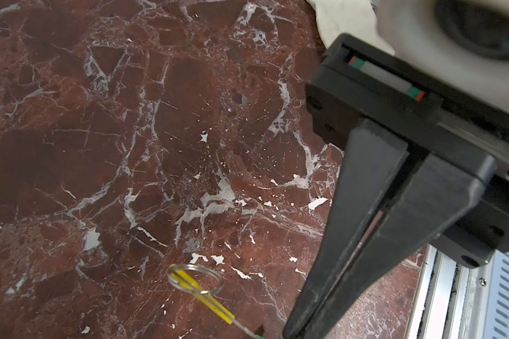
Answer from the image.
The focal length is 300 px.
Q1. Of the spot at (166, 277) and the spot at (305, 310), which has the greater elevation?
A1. the spot at (305, 310)

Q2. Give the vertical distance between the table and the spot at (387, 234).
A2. 23.9 cm

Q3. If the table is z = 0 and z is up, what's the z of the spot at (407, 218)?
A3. 24.3 cm

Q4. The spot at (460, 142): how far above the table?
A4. 25.5 cm

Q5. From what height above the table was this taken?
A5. 32.3 cm

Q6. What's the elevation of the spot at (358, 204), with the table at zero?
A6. 23.7 cm

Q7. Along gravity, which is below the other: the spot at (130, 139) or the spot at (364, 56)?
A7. the spot at (130, 139)

